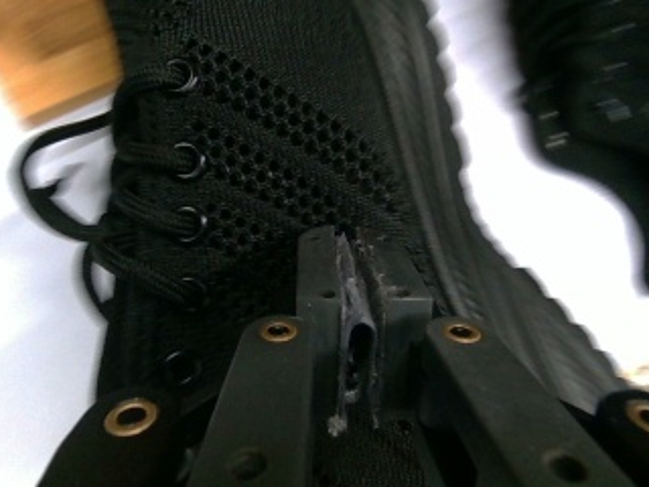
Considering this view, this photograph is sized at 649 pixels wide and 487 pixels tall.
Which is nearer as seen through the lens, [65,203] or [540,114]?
[65,203]

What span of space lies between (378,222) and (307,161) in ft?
0.097

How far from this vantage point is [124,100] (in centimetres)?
11.1

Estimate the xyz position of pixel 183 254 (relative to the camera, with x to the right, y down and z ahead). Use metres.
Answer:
(-0.036, 0.003, 0.111)

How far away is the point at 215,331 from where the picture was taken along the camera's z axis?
4.38 inches

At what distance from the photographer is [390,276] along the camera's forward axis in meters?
0.088

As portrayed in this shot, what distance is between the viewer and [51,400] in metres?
0.154

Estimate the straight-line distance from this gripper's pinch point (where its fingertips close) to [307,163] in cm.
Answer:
3.4

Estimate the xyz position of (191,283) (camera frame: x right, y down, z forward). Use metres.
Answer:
(-0.034, 0.010, 0.109)

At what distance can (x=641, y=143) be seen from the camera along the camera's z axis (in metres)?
0.239

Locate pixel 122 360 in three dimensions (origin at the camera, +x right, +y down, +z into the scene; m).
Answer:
(-0.047, 0.027, 0.100)

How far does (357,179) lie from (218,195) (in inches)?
1.68

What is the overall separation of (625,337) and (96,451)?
26.0 centimetres

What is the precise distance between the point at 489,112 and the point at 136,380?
22.8 cm

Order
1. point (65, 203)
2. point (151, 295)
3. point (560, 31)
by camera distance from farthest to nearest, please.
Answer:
point (560, 31) → point (65, 203) → point (151, 295)

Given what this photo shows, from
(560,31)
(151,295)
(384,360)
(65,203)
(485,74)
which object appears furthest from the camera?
(485,74)

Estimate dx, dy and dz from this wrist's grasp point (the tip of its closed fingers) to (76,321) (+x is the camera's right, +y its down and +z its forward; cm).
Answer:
(-10.0, 2.3, 4.9)

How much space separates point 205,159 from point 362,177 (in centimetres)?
4.7

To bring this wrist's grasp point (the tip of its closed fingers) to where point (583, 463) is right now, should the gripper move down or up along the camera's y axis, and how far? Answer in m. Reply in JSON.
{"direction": "down", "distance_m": 0.018}

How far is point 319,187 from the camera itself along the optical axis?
0.128 m

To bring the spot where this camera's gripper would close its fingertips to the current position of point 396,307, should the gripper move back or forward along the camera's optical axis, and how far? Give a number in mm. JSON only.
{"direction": "back", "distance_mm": 33}

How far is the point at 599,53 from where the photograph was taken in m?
0.223

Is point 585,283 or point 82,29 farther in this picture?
point 585,283

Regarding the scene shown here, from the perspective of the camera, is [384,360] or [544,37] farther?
[544,37]

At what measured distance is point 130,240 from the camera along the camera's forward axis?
108 millimetres

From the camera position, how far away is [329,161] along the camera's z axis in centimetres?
12.9

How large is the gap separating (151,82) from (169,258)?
4.4cm
